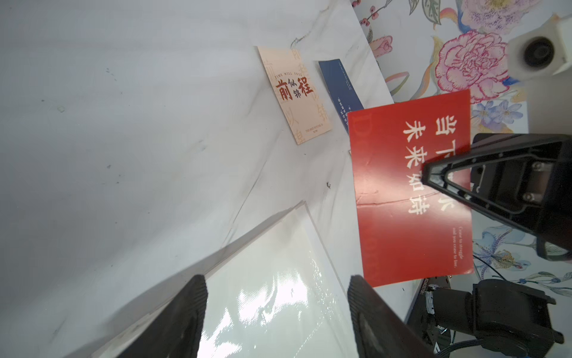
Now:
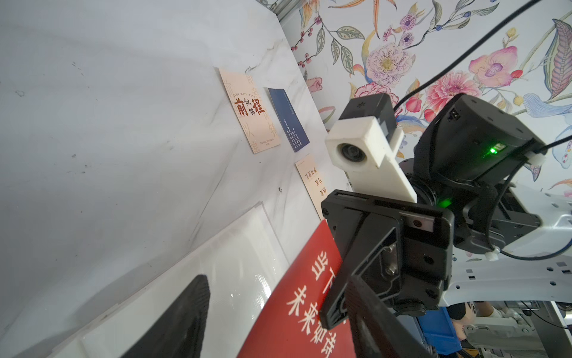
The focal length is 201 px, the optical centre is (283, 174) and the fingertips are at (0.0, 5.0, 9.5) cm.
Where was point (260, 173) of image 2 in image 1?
[304, 167]
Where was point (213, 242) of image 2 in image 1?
[247, 249]
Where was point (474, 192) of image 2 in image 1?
out of view
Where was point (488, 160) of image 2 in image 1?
out of view
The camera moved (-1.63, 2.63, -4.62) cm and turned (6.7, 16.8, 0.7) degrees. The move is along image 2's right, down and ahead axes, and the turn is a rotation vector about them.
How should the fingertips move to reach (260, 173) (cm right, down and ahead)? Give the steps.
Match in image 1: (304, 167)
Lens distortion: small
Corrected for the turn = (304, 167) rotated by (-6.7, -16.8, -0.7) degrees = (244, 191)
Shift in y = 191 - 173 = 18 px
Pixels from centre = 191 - 174 = 17 px
Depth = (focal length · move down - pixels from centre · move ahead) / shift = (201 · 2.63 - 17 · (-4.62)) / 18 = (528.63 - (-78.54)) / 18 = 607.17 / 18 = 33.7 cm
Right of the camera = (x - centre x) · depth / focal length = (260 - 283) · 33.7 / 201 = -3.9 cm
Down from the camera = (y - centre y) · depth / focal length = (173 - 174) · 33.7 / 201 = -0.2 cm
From the fingertips = (right, down, depth) - fingertips = (-3.9, -0.2, 33.7) - (0.0, 5.0, 9.5) = (-3.9, -5.2, 24.2) cm
Between the fingers? no
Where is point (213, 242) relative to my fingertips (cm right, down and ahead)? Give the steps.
Match in image 1: (247, 249)
Lens distortion: small
Corrected for the turn = (247, 249) rotated by (-6.7, -16.8, -0.7) degrees = (178, 288)
Shift in y = 288 - 242 = 46 px
Pixels from centre = 288 - 174 = 114 px
Depth = (focal length · move down - pixels from centre · move ahead) / shift = (201 · 2.63 - 114 · (-4.62)) / 46 = (528.63 - (-526.68)) / 46 = 1055.31 / 46 = 22.9 cm
Right of the camera ≈ -8.0 cm
Down from the camera ≈ 7.3 cm
From the fingertips = (right, down, depth) - fingertips = (-8.0, 7.3, 22.9) - (0.0, 5.0, 9.5) = (-8.0, 2.3, 13.4) cm
Between the fingers? no
